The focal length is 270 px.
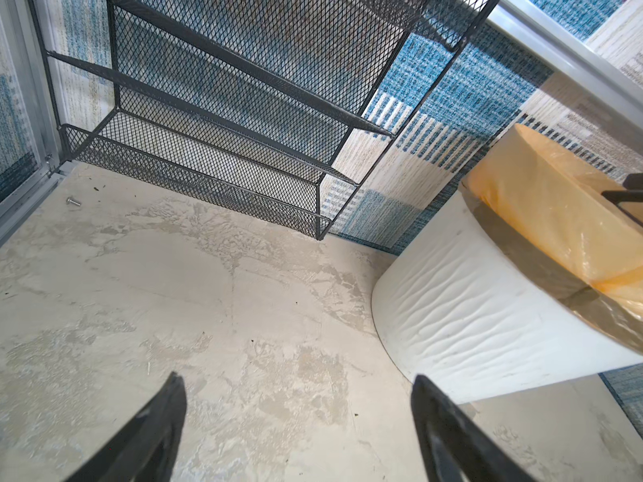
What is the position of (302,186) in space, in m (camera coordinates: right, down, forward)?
(-0.036, -0.088, 0.464)

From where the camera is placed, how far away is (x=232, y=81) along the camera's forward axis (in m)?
0.365

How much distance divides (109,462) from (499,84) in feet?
1.708

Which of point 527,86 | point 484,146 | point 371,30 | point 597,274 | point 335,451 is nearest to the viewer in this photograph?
point 597,274

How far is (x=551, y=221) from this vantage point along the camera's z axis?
25.3cm

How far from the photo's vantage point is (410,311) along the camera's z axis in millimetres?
391

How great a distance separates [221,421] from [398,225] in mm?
449

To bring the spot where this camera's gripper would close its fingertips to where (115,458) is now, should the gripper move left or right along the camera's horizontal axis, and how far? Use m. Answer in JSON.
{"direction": "left", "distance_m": 0.038}

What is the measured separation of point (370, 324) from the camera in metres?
0.451

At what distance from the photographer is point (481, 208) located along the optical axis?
12.34 inches

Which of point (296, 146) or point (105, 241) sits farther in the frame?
point (296, 146)

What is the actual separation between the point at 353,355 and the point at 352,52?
15.26 inches

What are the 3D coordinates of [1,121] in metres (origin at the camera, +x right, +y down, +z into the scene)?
(-0.404, -0.141, 0.302)

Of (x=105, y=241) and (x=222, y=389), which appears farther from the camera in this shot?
(x=105, y=241)

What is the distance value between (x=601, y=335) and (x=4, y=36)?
2.203 feet

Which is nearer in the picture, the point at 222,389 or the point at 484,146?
the point at 222,389

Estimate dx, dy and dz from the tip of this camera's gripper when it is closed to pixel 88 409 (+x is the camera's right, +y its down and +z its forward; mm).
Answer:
(-202, 95, 136)

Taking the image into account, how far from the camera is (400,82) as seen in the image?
1.278ft

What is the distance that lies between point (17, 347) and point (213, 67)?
1.192ft

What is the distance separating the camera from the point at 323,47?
346mm

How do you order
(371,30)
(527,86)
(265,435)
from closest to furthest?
(265,435) → (371,30) → (527,86)

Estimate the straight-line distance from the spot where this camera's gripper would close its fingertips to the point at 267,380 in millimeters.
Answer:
257

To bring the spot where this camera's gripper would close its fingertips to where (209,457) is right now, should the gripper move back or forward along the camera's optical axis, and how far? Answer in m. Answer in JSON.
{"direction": "forward", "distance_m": 0.160}

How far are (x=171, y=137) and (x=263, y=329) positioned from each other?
0.992ft

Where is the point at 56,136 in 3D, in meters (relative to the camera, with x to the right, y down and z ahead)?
(-0.397, -0.147, 0.367)

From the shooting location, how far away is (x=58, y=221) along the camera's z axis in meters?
0.311

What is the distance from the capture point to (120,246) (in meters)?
0.330
